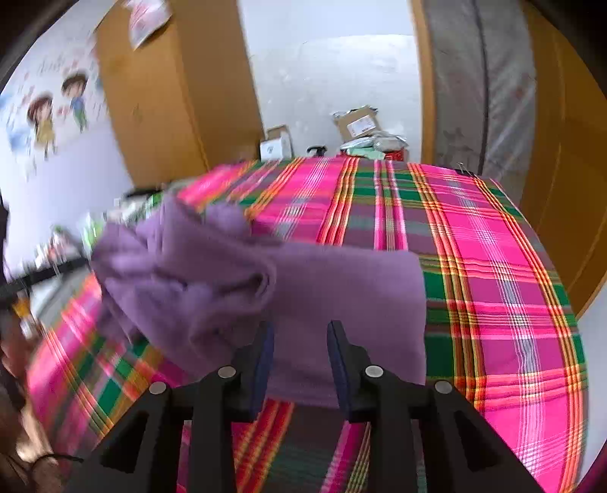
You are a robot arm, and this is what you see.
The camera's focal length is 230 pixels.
What distance is there between the spot at (492, 175) and the spot at (370, 344) (millimeters)? No need to be exact. Return JSON. -> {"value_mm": 1686}
Say the depth of the spot at (408, 401). I need it in millimeters. No need to be exact. Return JSON. -> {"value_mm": 62}
checking depth order, the spot at (330, 114) or the spot at (370, 344) nearer the camera? Return JSON. -> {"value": "spot at (370, 344)"}
